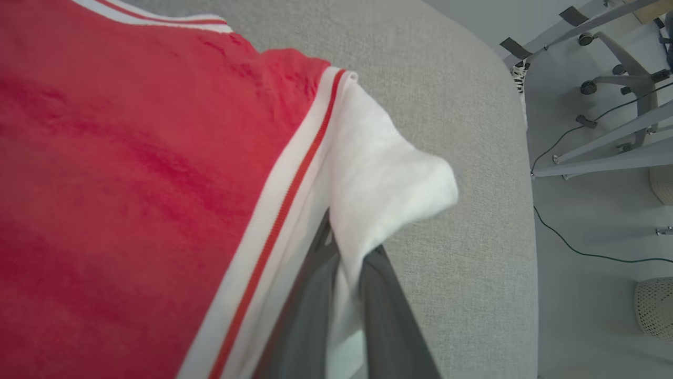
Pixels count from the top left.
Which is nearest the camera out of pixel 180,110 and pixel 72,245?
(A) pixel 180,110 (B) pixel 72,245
(B)
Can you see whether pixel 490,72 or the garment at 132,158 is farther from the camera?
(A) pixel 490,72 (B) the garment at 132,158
(A)
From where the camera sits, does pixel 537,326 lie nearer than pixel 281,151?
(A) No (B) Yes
(A)
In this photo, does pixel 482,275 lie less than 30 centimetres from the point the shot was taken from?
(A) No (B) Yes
(B)
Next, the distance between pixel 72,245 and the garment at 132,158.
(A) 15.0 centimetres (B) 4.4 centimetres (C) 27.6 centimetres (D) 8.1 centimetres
(B)
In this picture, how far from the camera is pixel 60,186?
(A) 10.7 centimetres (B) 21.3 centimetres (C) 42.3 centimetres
(A)
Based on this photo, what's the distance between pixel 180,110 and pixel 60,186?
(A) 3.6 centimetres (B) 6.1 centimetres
(B)
